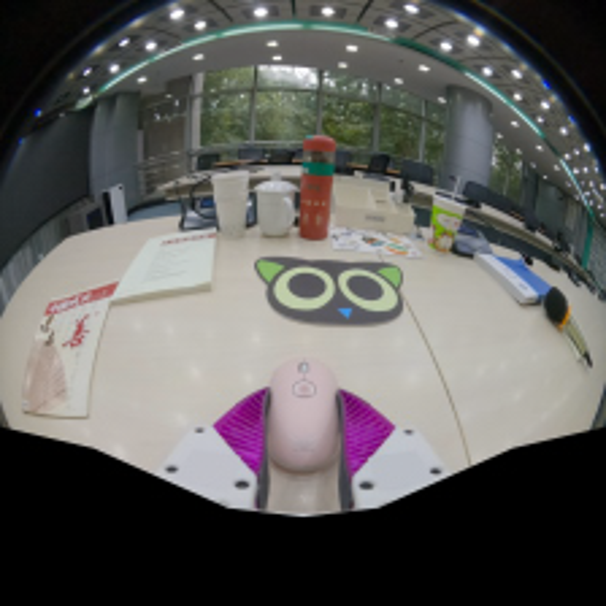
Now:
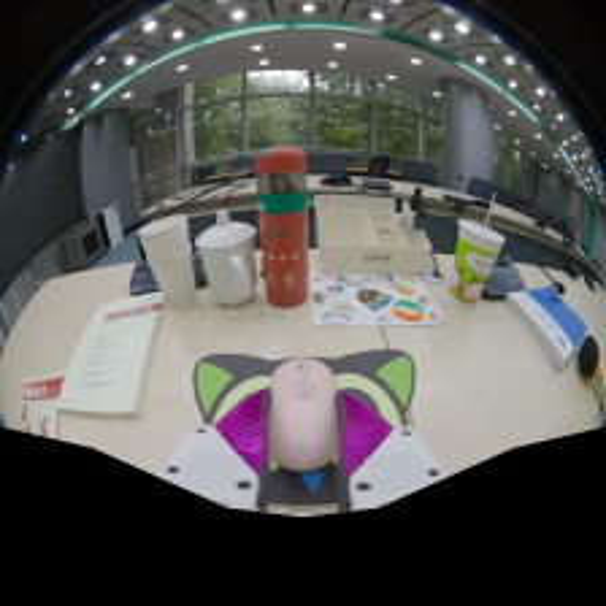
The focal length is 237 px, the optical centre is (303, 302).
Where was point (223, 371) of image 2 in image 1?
[277, 265]
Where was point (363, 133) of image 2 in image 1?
[366, 132]
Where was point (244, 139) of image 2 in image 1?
[251, 129]
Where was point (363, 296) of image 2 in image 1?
[366, 239]
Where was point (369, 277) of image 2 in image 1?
[369, 231]
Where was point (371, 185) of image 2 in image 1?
[372, 177]
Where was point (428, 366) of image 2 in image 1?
[411, 274]
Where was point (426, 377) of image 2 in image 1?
[409, 278]
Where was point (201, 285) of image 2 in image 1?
[249, 225]
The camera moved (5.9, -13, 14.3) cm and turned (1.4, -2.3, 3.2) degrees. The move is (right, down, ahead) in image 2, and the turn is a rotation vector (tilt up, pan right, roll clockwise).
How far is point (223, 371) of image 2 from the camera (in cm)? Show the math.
Same point in image 1: (277, 265)
Lens distortion: too large to triangulate
Estimated depth ≈ 25.0 cm
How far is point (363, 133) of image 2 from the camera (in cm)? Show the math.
Same point in image 1: (366, 132)
Lens distortion: too large to triangulate
Estimated depth ≈ 400.6 cm
